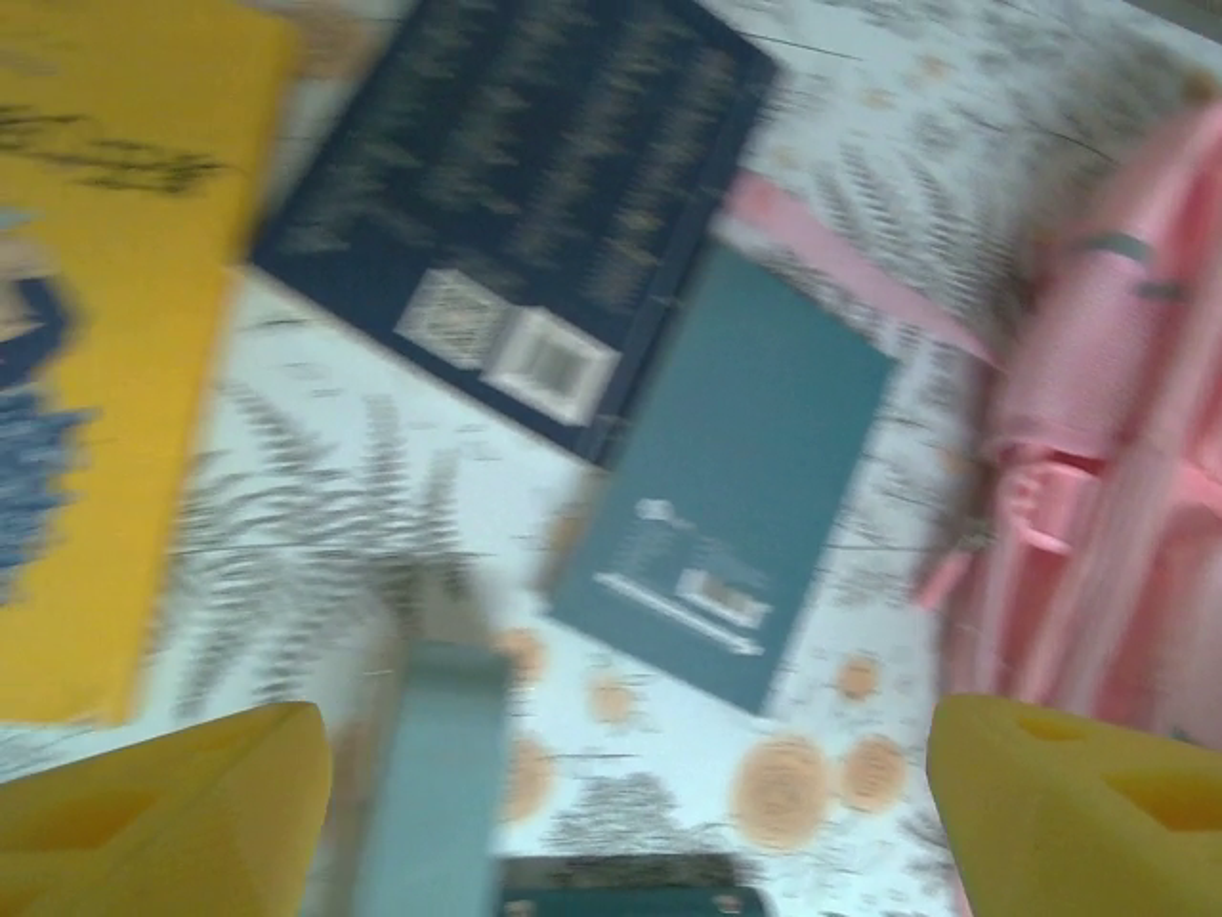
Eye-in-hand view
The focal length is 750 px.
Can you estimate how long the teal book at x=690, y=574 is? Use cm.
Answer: around 14.7 cm
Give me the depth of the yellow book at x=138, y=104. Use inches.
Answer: around 8.2 in
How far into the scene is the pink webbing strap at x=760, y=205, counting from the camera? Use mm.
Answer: around 297 mm
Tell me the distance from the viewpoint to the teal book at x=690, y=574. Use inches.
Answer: around 10.1 in
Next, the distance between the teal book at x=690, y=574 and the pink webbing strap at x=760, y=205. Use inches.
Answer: around 5.9 in
